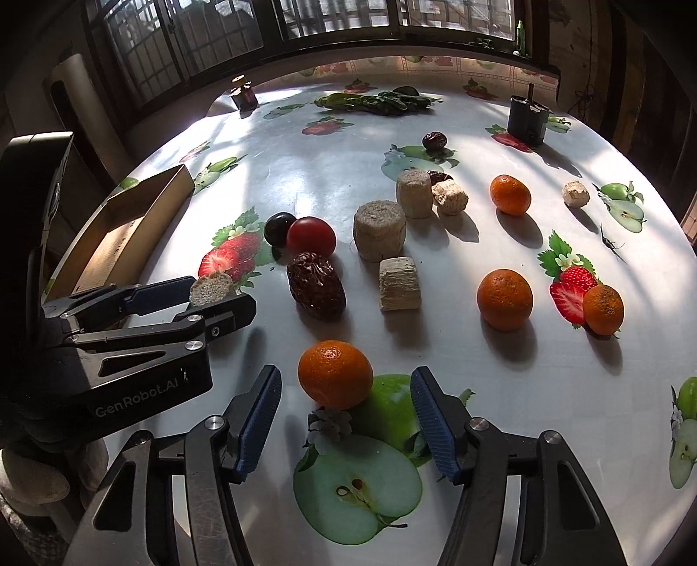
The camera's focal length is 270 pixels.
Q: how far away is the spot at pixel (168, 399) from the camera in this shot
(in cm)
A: Maybe 7.4 centimeters.
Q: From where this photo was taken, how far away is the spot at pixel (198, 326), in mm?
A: 103 millimeters.
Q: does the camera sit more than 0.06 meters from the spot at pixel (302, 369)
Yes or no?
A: yes
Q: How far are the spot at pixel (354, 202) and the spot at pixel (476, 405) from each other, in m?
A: roughly 0.173 meters
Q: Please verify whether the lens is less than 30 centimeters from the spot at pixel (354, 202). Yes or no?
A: yes
